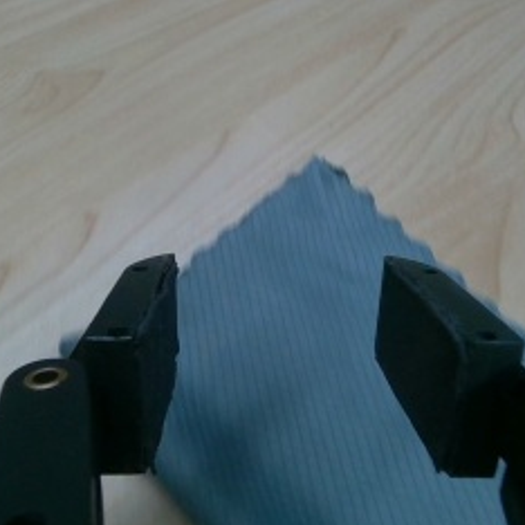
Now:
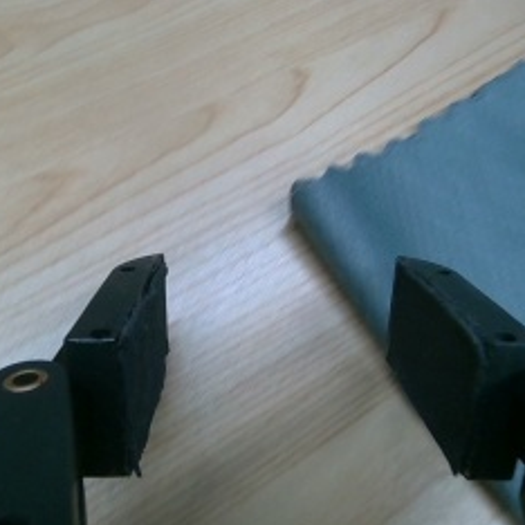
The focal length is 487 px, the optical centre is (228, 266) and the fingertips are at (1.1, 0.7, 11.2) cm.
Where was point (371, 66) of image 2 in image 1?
[157, 198]
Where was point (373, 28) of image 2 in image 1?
[160, 159]
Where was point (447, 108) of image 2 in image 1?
[221, 233]
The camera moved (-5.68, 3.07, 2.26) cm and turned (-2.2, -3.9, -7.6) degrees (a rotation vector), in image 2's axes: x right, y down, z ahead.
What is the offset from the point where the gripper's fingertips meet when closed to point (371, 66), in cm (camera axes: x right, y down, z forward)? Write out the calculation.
Same point in image 1: (157, 198)
Lens distortion: small
Corrected for the turn = (157, 198) rotated by (2.2, 3.9, 7.6) degrees = (201, 173)
Shift in x = 201 - 371 = -170 px
Pixels from centre = 201 - 228 = -27 px
Depth = (focal length · move right - pixels from centre · move ahead) / shift = (487 · (-5.68) - (-27) · 2.26) / (-170) = (-2766.16 - (-61.02)) / (-170) = -2705.14 / (-170) = 15.9 cm
Right of the camera = (x - centre x) · depth / focal length = (371 - 228) · 15.9 / 487 = 4.7 cm
Down from the camera = (y - centre y) · depth / focal length = (66 - 266) · 15.9 / 487 = -6.5 cm
Offset = (right, down, depth) - fingertips = (4.7, -6.5, 15.9) - (1.1, 0.7, 11.2) = (3.6, -7.2, 4.7) cm
Between the fingers? no
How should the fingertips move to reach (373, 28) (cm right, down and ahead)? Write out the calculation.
Same point in image 1: (160, 159)
Lens distortion: small
Corrected for the turn = (160, 159) rotated by (2.2, 3.9, 7.6) degrees = (209, 134)
Shift in x = 209 - 373 = -164 px
Pixels from centre = 209 - 228 = -19 px
Depth = (focal length · move right - pixels from centre · move ahead) / shift = (487 · (-5.68) - (-19) · 2.26) / (-164) = (-2766.16 - (-42.94)) / (-164) = -2723.22 / (-164) = 16.6 cm
Right of the camera = (x - centre x) · depth / focal length = (373 - 228) · 16.6 / 487 = 4.9 cm
Down from the camera = (y - centre y) · depth / focal length = (28 - 266) · 16.6 / 487 = -8.1 cm
Offset = (right, down, depth) - fingertips = (4.9, -8.1, 16.6) - (1.1, 0.7, 11.2) = (3.8, -8.8, 5.4) cm
Between the fingers? no
